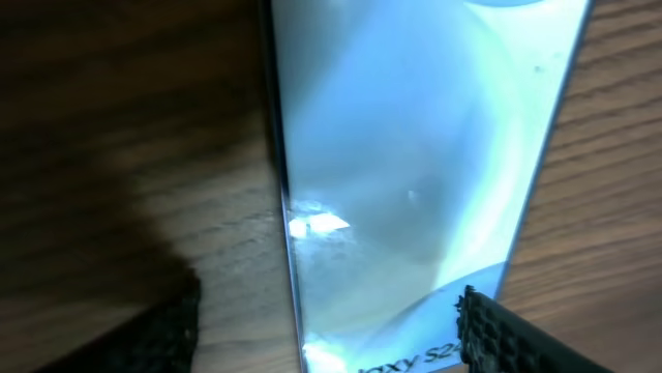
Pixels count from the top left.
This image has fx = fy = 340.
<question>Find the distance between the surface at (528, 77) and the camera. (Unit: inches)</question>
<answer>3.4</answer>
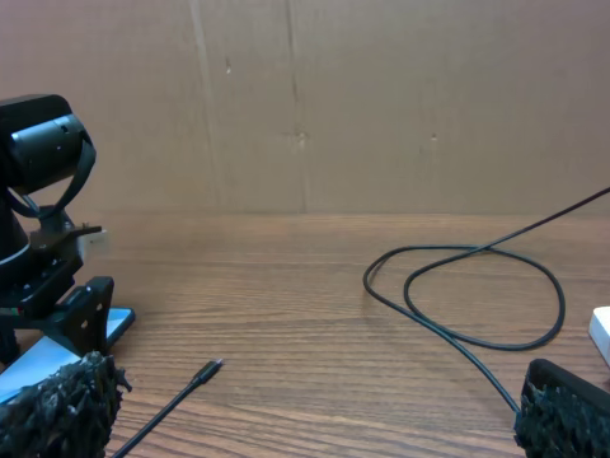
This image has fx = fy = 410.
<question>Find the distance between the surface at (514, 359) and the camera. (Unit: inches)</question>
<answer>12.9</answer>
